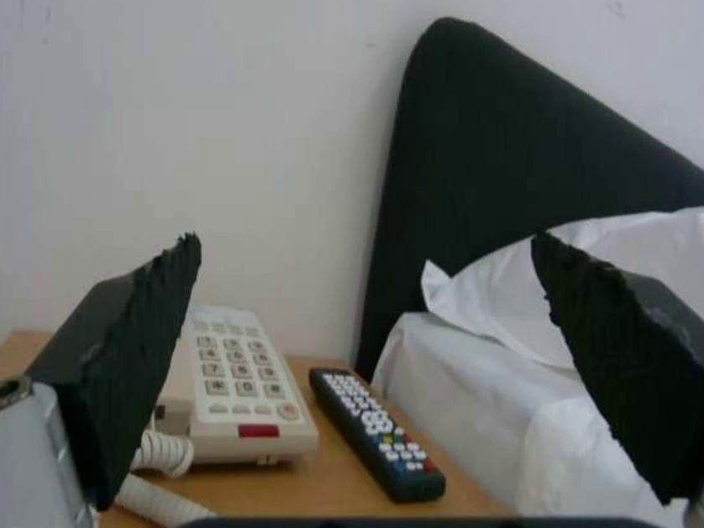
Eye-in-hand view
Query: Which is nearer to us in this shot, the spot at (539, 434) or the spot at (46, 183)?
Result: The spot at (539, 434) is the nearer one.
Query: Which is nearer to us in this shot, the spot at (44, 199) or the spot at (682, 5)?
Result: The spot at (44, 199) is the nearer one.
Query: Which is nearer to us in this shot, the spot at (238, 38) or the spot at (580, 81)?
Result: The spot at (238, 38) is the nearer one.
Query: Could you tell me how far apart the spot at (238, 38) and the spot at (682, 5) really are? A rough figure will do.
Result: Around 41 inches, point to point.
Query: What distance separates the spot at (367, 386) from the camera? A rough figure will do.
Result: Depth: 23 inches.
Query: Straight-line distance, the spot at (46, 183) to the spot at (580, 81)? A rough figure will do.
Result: It's about 35 inches.
